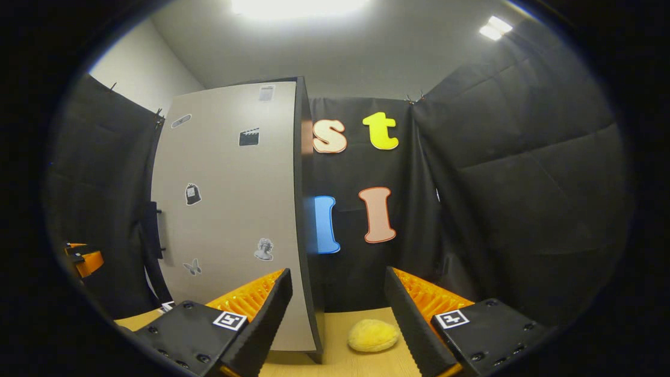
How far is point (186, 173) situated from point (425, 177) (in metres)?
1.004

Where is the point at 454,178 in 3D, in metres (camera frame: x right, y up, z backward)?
(0.528, 0.051, -0.736)

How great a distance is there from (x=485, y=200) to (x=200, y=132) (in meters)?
0.914

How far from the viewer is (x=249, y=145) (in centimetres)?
35.5

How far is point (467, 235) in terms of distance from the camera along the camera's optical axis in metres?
0.652

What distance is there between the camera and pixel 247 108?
14.60 inches

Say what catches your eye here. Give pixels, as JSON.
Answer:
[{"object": "yellow sponge", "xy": [373, 336]}]

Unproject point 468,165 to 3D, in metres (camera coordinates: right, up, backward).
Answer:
(0.539, 0.105, -0.642)

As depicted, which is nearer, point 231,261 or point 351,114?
point 231,261

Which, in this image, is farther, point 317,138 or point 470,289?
point 317,138

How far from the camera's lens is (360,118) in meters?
1.033

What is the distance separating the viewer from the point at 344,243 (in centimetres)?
85.5

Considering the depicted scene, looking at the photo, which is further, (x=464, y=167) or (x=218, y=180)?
(x=464, y=167)

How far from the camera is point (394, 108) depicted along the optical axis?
106.6 centimetres

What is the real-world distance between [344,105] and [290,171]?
888 mm

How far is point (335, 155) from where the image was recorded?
3.148ft

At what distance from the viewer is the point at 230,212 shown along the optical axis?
32.7cm

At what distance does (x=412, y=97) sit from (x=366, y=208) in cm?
91.9
